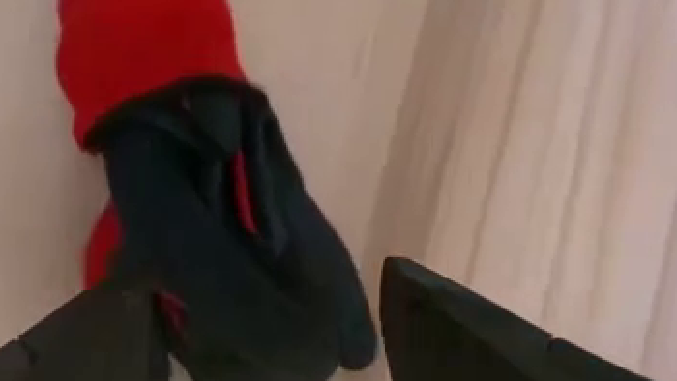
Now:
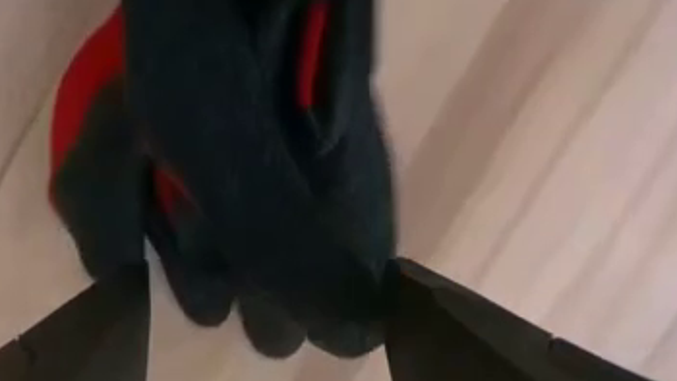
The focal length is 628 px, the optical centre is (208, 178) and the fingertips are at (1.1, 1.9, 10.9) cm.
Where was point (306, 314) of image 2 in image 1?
[303, 362]
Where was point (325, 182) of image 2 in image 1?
[292, 284]
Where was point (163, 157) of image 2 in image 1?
[161, 286]
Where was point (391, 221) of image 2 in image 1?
[362, 294]
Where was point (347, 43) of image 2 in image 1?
[264, 176]
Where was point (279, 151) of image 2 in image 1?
[243, 263]
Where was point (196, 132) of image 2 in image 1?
[175, 260]
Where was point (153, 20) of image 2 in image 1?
[132, 198]
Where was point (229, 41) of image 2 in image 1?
[185, 199]
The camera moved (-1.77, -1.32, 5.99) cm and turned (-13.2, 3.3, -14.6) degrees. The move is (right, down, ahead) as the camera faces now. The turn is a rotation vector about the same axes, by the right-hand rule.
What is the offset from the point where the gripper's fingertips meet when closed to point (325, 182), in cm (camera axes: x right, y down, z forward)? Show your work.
Same point in image 1: (292, 284)
Lens distortion: small
Corrected for the turn = (292, 284) rotated by (13.2, -3.3, 14.6) degrees = (244, 152)
Disparity in x = 244 − 325 = -81 px
Pixels from centre = 244 − 208 = 36 px
Depth = (focal length × move right − pixels from centre × move ahead) ÷ disparity = (628 × (-1.77) − 36 × 5.99) ÷ (-81) = (-1111.56 − 215.64) ÷ (-81) = -1327.2 ÷ (-81) = 16.4 cm
Right of the camera = (x − centre x) × depth ÷ focal length = (325 − 208) × 16.4 ÷ 628 = 3.1 cm
Down from the camera = (y − centre y) × depth ÷ focal length = (182 − 178) × 16.4 ÷ 628 = 0.1 cm
Offset = (right, down, depth) − fingertips = (3.1, 0.1, 16.4) − (1.1, 1.9, 10.9) = (2.0, -1.8, 5.5) cm
Would the fingertips close on that exact spot? no
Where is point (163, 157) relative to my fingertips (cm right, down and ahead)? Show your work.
Same point in image 1: (161, 286)
Lens distortion: small
Corrected for the turn = (161, 286) rotated by (13.2, -3.3, 14.6) degrees = (118, 122)
Disparity in x = 118 − 163 = -45 px
Pixels from centre = 118 − 208 = -90 px
Depth = (focal length × move right − pixels from centre × move ahead) ÷ disparity = (628 × (-1.77) − (-90) × 5.99) ÷ (-45) = (-1111.56 − (-539.1)) ÷ (-45) = -572.46 ÷ (-45) = 12.7 cm
Right of the camera = (x − centre x) × depth ÷ focal length = (163 − 208) × 12.7 ÷ 628 = -0.9 cm
Down from the camera = (y − centre y) × depth ÷ focal length = (157 − 178) × 12.7 ÷ 628 = -0.4 cm
Offset = (right, down, depth) − fingertips = (-0.9, -0.4, 12.7) − (1.1, 1.9, 10.9) = (-2.0, -2.3, 1.8) cm
Would the fingertips close on that exact spot? no
